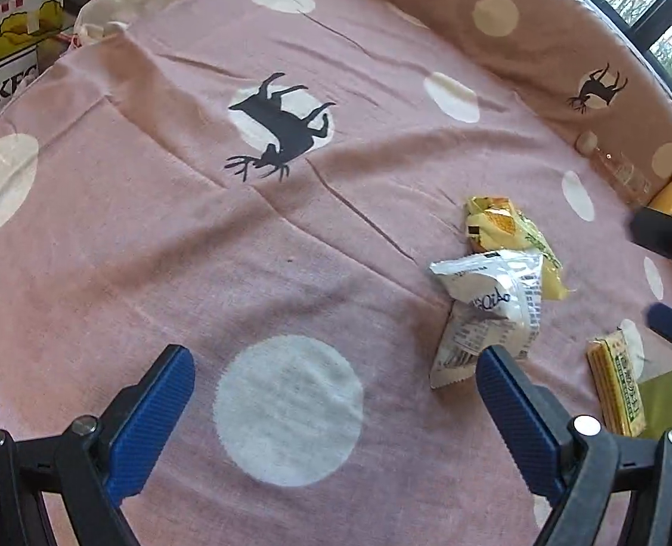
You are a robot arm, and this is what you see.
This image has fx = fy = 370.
Operator: By what amount is pixel (556, 191) deeper than pixel (369, 175) in centimeters?
Robot: 10.6 centimetres
Operator: distance from camera to the soft pink dotted bedsheet seen at (160, 246) in centimeters?
Robot: 15.7 centimetres
Operator: What is the distance between the camera and pixel (242, 533) in centimeters?
Robot: 12.2 centimetres
